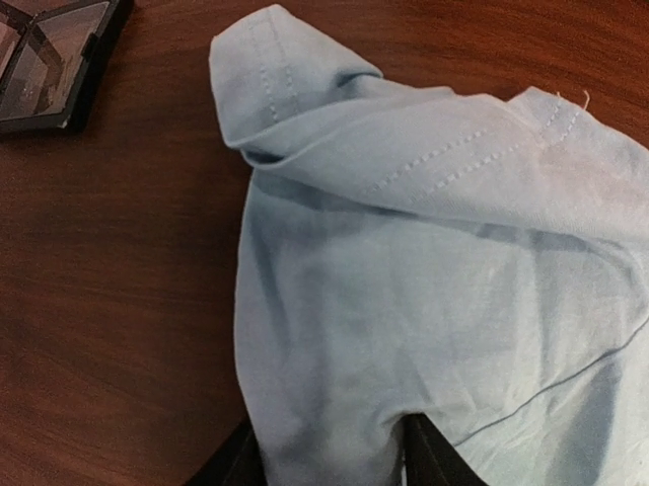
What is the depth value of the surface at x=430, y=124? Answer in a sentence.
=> From where the picture was taken, the surface at x=430, y=124 is about 0.083 metres away.
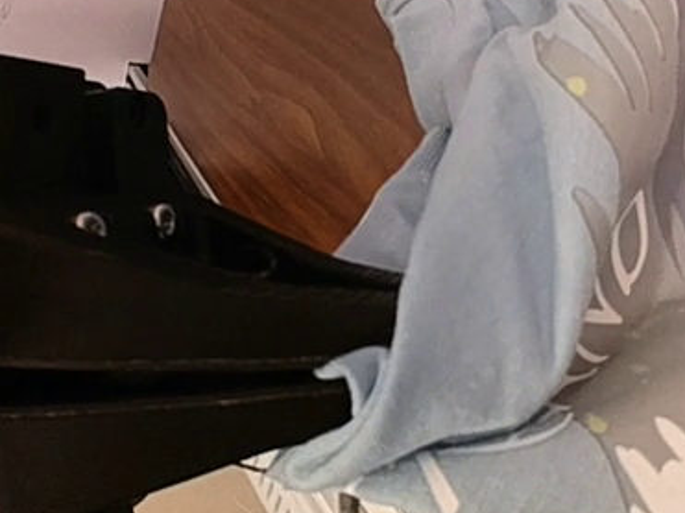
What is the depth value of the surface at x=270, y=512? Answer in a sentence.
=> From where the picture was taken, the surface at x=270, y=512 is about 0.368 metres away.
